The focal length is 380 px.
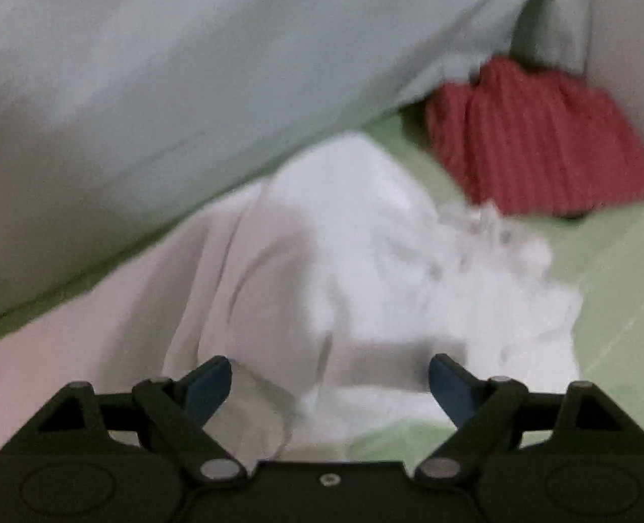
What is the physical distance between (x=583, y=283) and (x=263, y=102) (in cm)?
30.9

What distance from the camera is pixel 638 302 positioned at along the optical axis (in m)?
0.226

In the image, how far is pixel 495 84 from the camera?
1.164 ft

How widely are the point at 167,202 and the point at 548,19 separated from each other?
52.8 centimetres

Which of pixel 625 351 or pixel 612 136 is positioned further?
pixel 612 136

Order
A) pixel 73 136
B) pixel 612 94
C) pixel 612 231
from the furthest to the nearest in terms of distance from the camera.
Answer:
pixel 612 94 → pixel 612 231 → pixel 73 136

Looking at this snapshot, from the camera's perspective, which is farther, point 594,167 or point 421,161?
point 421,161

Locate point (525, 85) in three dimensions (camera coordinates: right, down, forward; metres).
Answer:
(0.224, -0.196, 0.340)

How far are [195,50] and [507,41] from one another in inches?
16.38

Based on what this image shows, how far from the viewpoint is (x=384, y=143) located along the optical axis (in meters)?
0.435

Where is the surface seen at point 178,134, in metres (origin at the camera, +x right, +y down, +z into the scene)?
(-0.121, -0.106, 0.287)

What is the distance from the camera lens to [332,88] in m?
0.329

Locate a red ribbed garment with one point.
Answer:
[543, 140]

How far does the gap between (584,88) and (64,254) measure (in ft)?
1.984

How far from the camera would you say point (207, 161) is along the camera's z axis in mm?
319

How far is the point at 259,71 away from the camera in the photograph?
28.4 cm

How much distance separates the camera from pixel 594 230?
0.287 metres

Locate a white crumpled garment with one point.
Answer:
[376,261]

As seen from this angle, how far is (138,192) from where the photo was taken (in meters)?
0.303
